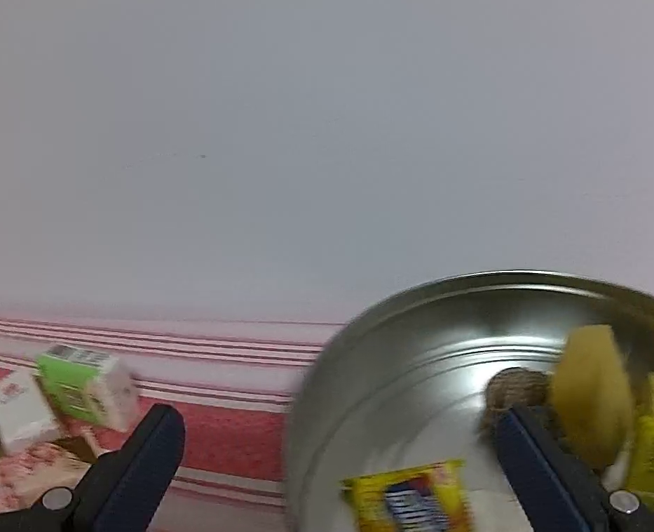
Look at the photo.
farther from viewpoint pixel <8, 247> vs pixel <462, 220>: pixel <8, 247>
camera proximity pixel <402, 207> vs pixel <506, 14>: pixel <506, 14>
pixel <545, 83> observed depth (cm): 23.5
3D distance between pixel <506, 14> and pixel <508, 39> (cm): 1.7
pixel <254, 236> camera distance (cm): 31.2
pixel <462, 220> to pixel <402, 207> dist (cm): 4.4
